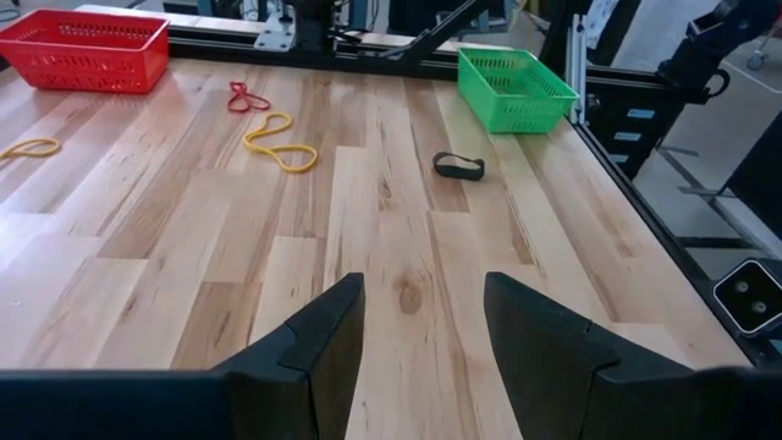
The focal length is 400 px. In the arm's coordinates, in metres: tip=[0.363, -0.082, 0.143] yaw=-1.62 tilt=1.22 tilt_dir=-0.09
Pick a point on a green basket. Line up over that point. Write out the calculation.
Green basket: pixel (519, 98)
Where the gripper would land: below the image
Gap right in the image: about 0.146 m
Gap up in the image: about 0.374 m
Image right, in the arm's axes = (cos(yaw), sin(yaw)) = (cos(-1.62), sin(-1.62)) = (-0.049, -0.999)
Image up, in the arm's axes = (-sin(yaw), cos(yaw)) = (0.999, -0.049)
Move = gap right * image right + gap up * image up = 0.146 * (-0.049, -0.999) + 0.374 * (0.999, -0.049) = (0.366, -0.164) m
Target = tip + move = (0.363, -0.082) + (0.366, -0.164) = (0.729, -0.246) m
Distance to move = sqrt(0.366^2 + (-0.164)^2) = 0.401 m
Lined up before the move (within 0.02 m)? 0.401 >= 0.02, so no
